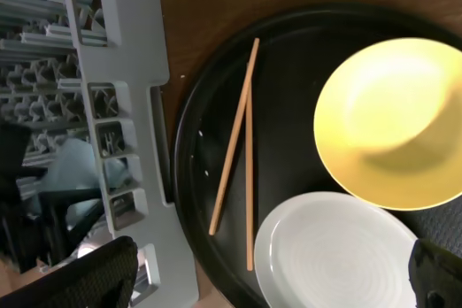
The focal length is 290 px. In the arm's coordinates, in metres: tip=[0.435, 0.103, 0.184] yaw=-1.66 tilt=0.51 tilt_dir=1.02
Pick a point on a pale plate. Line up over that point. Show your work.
Pale plate: at (334, 245)
Where the gripper would land: (364, 151)
Offset right in the picture ≈ -0.024 m
Offset up in the picture ≈ -0.102 m
Picture right, in the arm's axes = (cos(yaw), sin(yaw)) = (cos(-1.66), sin(-1.66)) = (-0.089, -0.996)
Picture up, in the arm's axes = (-sin(yaw), cos(yaw)) = (0.996, -0.089)
Move = offset right × picture right + offset up × picture up = -0.024 × (-0.089, -0.996) + (-0.102) × (0.996, -0.089) = (-0.099, 0.033) m
New position = tip + move = (0.435, 0.103) + (-0.099, 0.033) = (0.336, 0.136) m
Length of the move = √((-0.099)² + 0.033²) = 0.104 m
Already lined up (within 0.02 m)? 0.104 ≥ 0.02, so no
